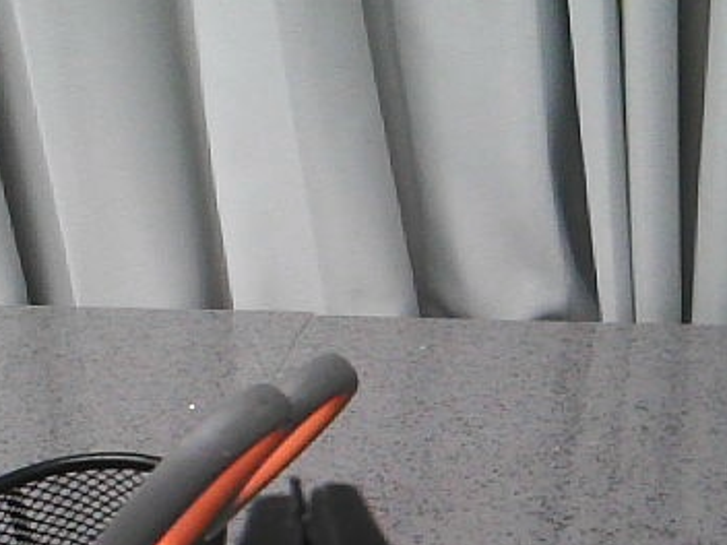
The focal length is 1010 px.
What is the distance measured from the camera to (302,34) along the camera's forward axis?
594mm

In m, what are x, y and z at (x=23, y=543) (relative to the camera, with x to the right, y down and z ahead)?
(-0.108, 0.086, 0.316)

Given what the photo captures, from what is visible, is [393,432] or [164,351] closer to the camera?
[393,432]

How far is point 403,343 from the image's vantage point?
613 mm

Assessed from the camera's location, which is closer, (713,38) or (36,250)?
(713,38)

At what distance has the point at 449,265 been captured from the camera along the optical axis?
680 millimetres

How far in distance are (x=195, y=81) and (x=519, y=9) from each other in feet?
0.704

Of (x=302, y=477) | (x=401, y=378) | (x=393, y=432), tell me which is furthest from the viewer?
(x=401, y=378)

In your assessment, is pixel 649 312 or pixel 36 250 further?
pixel 36 250

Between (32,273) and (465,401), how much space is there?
1.178ft

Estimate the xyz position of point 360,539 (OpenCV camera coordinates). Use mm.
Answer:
(0, 26, 97)

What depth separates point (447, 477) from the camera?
473 mm

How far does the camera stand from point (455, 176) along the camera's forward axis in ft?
2.159

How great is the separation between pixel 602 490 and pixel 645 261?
210mm

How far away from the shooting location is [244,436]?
197mm

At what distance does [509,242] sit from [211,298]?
0.681 ft

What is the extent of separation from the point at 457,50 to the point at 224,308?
0.781ft

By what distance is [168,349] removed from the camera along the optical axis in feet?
2.045

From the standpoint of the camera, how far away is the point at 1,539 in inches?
12.22

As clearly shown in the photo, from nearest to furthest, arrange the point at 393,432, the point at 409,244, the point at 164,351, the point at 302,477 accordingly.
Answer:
the point at 302,477, the point at 393,432, the point at 164,351, the point at 409,244

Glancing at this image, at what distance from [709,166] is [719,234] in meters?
0.042

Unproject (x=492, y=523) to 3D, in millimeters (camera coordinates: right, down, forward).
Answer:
(55, 108, 438)

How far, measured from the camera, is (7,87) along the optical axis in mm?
682
